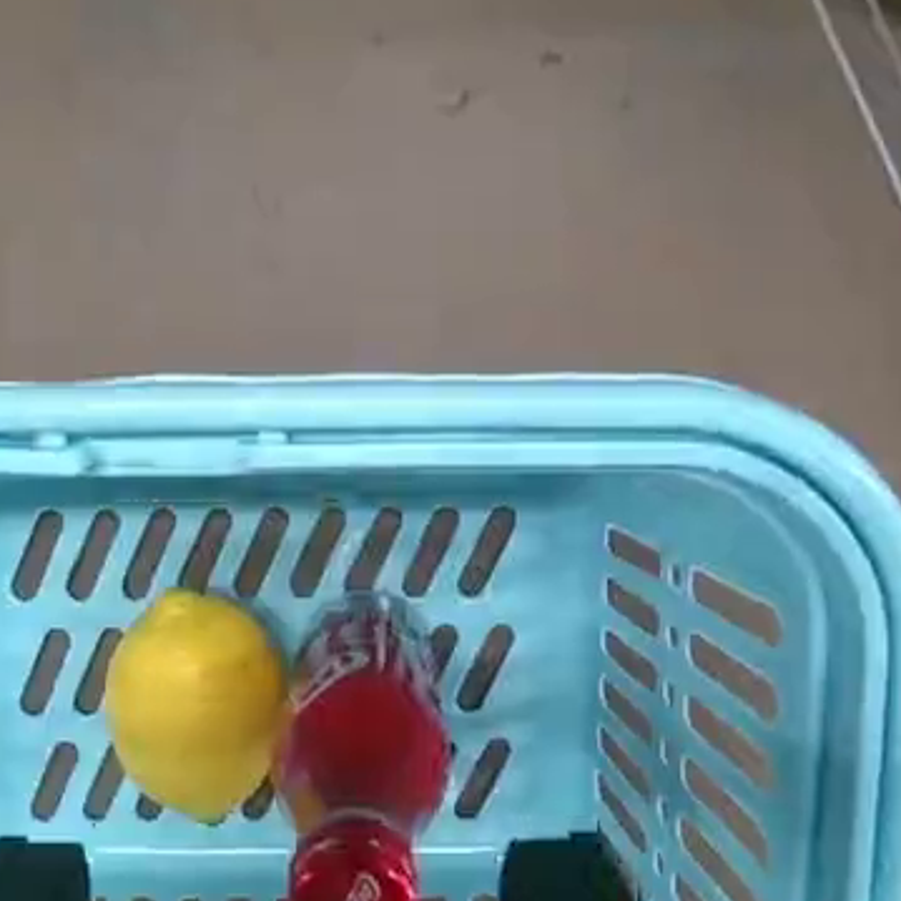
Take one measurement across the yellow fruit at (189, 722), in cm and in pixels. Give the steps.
True size ≈ 7.7 cm
Endpoints: (167, 806), (222, 597)
Apparent size = √((222 − 167)² + (806 − 597)²) = 216 px
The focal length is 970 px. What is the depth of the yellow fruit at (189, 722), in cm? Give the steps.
Depth = focal length × true size ÷ apparent size = 970 × 7.7 ÷ 216 = 34.6 cm
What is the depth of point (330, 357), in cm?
36.4
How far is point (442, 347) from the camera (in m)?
0.362
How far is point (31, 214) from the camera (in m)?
0.355
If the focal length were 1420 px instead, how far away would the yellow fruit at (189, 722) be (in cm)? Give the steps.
Depth = focal length × true size ÷ apparent size = 1420 × 7.7 ÷ 216 = 50.6 cm
